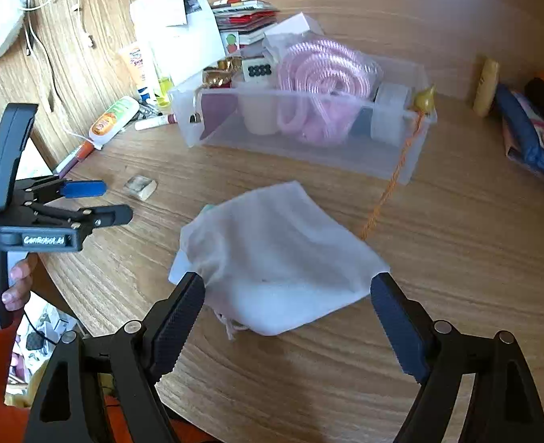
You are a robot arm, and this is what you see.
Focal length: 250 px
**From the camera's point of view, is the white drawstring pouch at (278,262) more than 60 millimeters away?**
Yep.

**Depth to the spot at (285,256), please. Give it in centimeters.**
Maybe 14.2 centimeters.

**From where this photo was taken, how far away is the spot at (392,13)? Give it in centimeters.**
About 24.3 centimeters.

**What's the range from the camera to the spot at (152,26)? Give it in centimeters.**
The depth is 27.6 centimeters.

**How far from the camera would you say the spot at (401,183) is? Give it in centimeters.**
The camera is 19.8 centimeters from the spot at (401,183).

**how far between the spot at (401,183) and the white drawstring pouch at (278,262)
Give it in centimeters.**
Somewhere around 13.9 centimeters.

